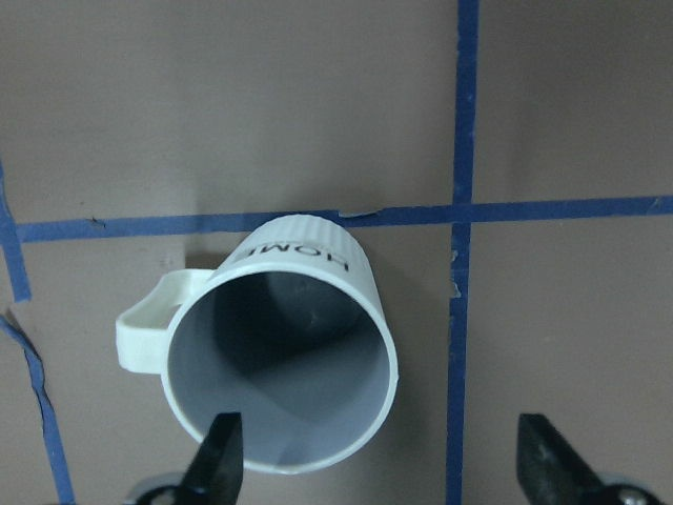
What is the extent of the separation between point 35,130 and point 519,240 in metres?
0.25

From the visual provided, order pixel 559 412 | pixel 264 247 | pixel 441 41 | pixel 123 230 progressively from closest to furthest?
pixel 264 247 < pixel 441 41 < pixel 123 230 < pixel 559 412

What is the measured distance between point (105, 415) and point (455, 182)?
0.24 m

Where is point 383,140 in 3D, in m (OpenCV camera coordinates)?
(0.022, -0.057, 0.243)

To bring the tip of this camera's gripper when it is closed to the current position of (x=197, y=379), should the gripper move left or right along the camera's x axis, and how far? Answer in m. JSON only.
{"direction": "left", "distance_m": 0.069}

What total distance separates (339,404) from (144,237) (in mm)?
135

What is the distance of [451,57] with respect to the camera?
23.3 centimetres

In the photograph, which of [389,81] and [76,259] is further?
[76,259]

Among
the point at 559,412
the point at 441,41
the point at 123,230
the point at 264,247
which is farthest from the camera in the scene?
the point at 559,412

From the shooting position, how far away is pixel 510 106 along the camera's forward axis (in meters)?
0.24

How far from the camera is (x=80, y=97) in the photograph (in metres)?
0.24

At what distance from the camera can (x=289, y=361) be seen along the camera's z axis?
25.3cm

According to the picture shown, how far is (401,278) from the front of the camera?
0.26 metres

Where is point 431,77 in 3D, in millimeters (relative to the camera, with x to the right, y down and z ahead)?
(45, -86, 235)

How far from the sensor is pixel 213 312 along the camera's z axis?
0.730ft

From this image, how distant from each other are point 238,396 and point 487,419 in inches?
6.08

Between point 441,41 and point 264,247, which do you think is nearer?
point 264,247

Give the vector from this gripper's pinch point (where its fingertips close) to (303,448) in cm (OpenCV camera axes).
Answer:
(-2.6, 1.8, 3.0)

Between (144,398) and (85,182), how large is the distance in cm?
12.6

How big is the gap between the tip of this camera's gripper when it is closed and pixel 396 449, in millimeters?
146

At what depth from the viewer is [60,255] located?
260mm

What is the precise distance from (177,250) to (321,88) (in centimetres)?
11.3

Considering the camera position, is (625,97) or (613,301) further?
(613,301)

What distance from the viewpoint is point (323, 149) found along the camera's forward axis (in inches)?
9.63

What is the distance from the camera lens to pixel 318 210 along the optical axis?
9.96 inches

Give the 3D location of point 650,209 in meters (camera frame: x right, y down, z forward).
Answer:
(0.161, -0.023, 0.253)

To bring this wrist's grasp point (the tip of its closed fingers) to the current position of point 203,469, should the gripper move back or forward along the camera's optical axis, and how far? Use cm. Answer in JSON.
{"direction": "back", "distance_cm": 4.5}
